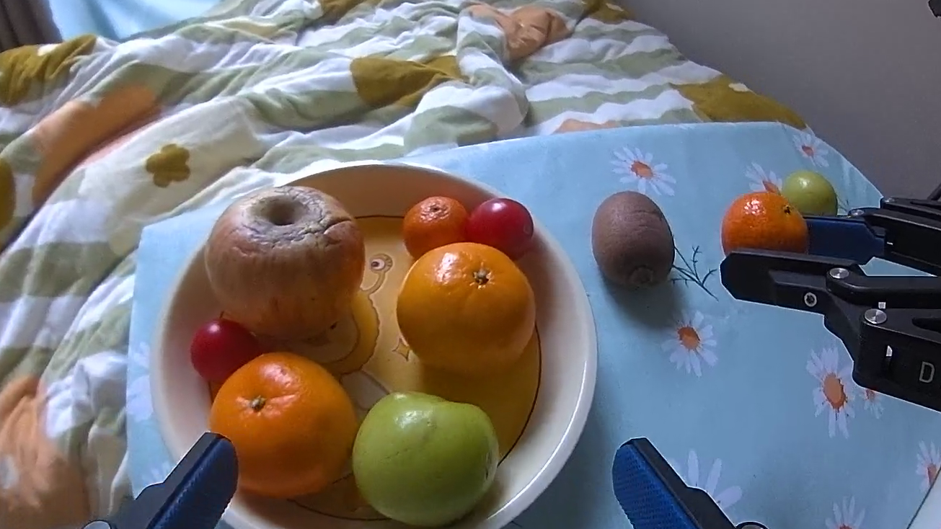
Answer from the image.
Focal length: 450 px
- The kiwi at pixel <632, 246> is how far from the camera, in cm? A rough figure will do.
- 21 cm from the camera.
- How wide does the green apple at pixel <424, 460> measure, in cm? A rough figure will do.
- 5 cm wide.
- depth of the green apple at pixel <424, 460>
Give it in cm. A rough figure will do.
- 13 cm.
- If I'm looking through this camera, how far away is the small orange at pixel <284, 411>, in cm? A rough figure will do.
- That's 14 cm.
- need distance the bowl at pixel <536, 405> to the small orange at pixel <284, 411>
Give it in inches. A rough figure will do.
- roughly 4 in
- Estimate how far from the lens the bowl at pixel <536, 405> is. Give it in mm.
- Depth: 189 mm.
